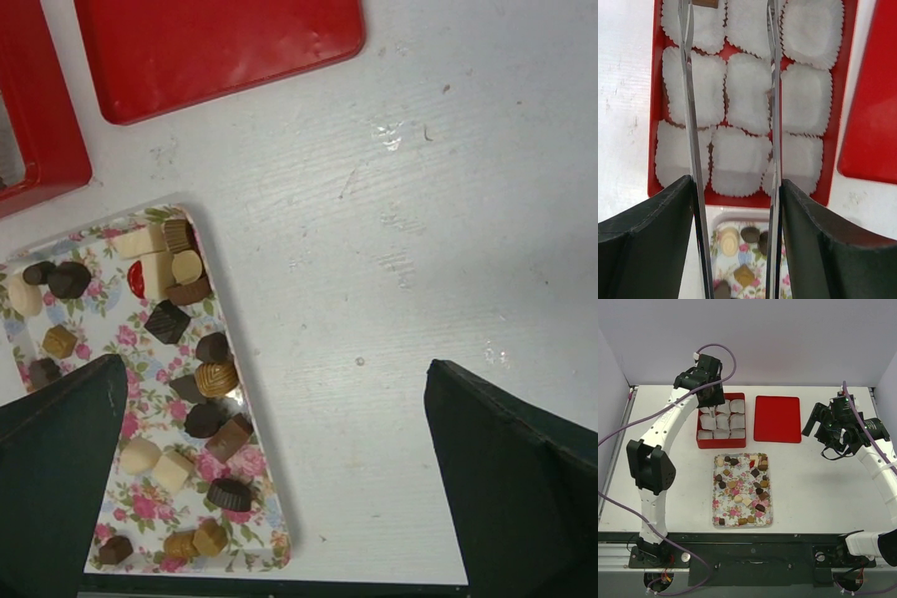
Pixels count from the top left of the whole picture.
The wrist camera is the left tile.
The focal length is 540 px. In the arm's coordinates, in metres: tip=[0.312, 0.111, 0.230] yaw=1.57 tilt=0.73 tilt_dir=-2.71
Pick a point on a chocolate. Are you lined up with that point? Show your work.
Chocolate: at (167, 322)
Going straight down, the gripper lands at: (400, 255)
Gap right in the image ≈ -0.167 m
Gap up in the image ≈ -0.056 m
Image right, in the arm's axes = (cos(yaw), sin(yaw)) = (cos(1.57), sin(1.57)) = (0.001, 1.000)
Image up, in the arm's axes = (-sin(yaw), cos(yaw)) = (-1.000, 0.001)
Move = gap right × image right + gap up × image up = -0.167 × (0.001, 1.000) + (-0.056) × (-1.000, 0.001) = (0.056, -0.167) m
Goal = tip + move = (0.312, 0.111) + (0.056, -0.167) = (0.368, -0.056) m
Distance to move = √(0.056² + (-0.167)²) = 0.176 m
Lined up (within 0.02 m)? 0.176 ≥ 0.02, so no
